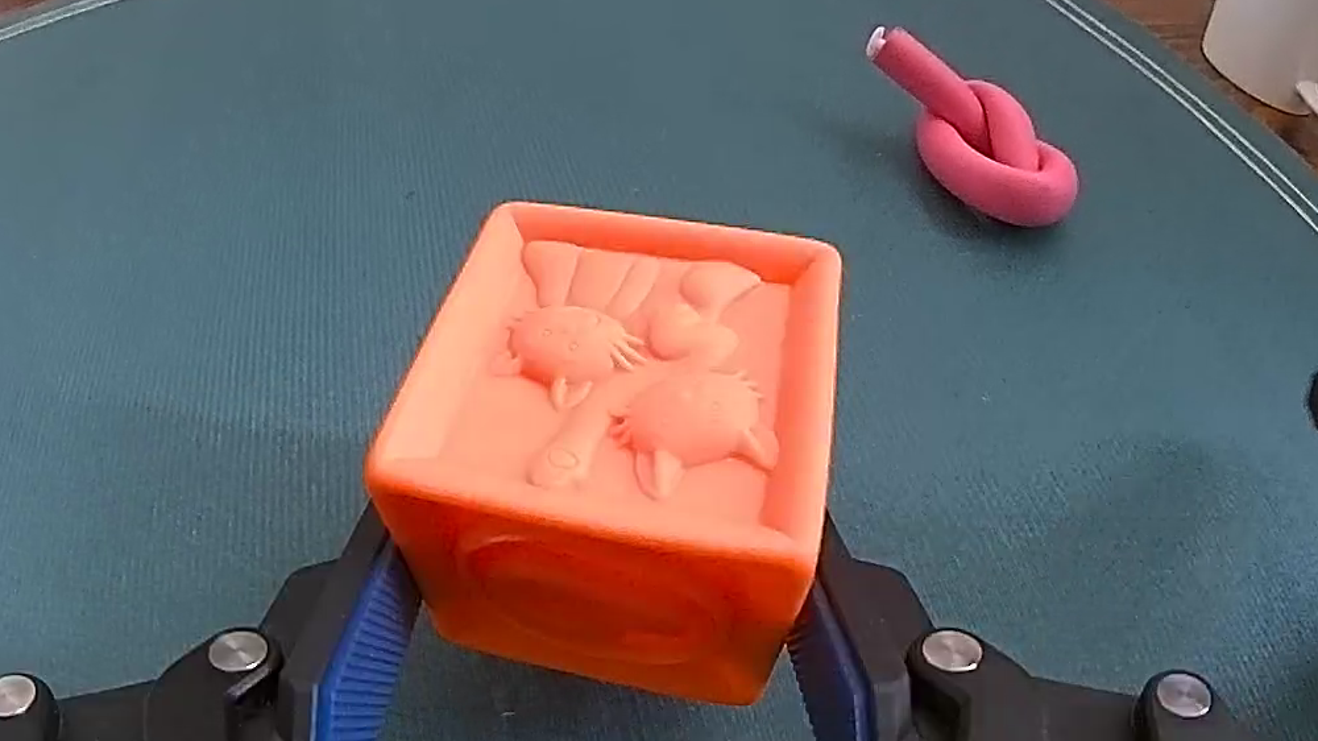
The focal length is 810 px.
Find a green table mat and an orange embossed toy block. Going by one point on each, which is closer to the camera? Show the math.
Green table mat: at (190, 214), depth ≈ 24.1 cm
Orange embossed toy block: at (612, 464), depth ≈ 9.1 cm
Depths: 9.1 < 24.1
Closer to the camera: orange embossed toy block
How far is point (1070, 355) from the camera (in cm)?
19.5
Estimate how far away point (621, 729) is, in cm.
13.3
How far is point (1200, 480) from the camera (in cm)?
16.2
